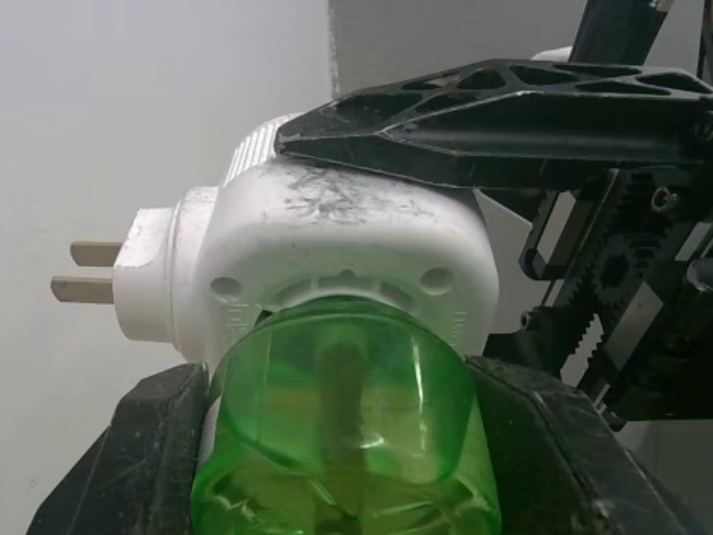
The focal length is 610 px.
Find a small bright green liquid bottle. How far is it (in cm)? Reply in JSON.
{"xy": [345, 488], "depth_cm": 7.2}
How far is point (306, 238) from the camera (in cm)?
8.7
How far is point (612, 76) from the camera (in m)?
0.106
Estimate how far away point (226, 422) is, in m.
0.078
